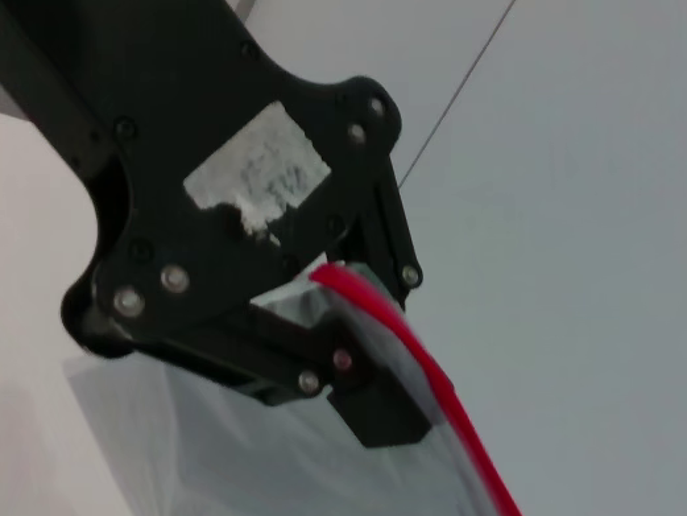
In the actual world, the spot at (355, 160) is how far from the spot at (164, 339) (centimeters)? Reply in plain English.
Between the spot at (355, 160) and the spot at (164, 339), the distance is 3.9 centimeters.
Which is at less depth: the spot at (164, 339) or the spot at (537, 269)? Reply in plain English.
Between the spot at (164, 339) and the spot at (537, 269), the one more in the foreground is the spot at (164, 339).
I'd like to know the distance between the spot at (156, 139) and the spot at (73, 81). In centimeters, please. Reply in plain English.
Straight-line distance, the spot at (156, 139) to the spot at (73, 81): 1.2 centimeters.
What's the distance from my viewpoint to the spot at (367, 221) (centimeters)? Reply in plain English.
The image puts the spot at (367, 221) at a depth of 12.2 centimeters.
